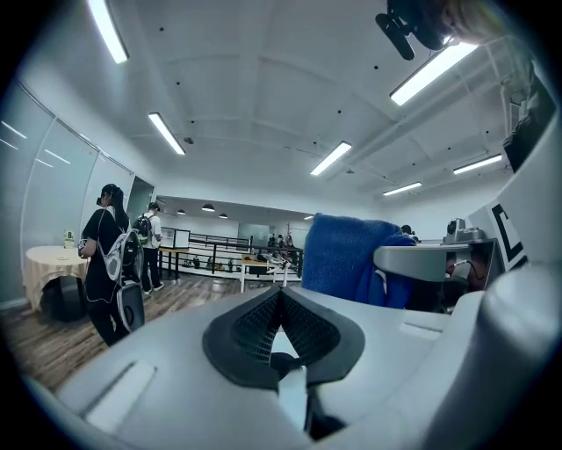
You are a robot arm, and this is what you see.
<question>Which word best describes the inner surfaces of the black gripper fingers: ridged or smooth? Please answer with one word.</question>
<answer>Ridged</answer>
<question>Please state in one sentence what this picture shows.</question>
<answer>The picture shows a wide-angle view past a black gripper into a bright indoor room with a wooden floor, a blue cloth, a round table with a tablecloth, and people wearing backpacks.</answer>
<question>Which lies at the greater depth: the cloth seen at (347, 256) or the point at (284, 174)?</question>
<answer>Comparing how far the cloth seen at (347, 256) and the point at (284, 174) are from the camera, the farther is the point at (284, 174).</answer>
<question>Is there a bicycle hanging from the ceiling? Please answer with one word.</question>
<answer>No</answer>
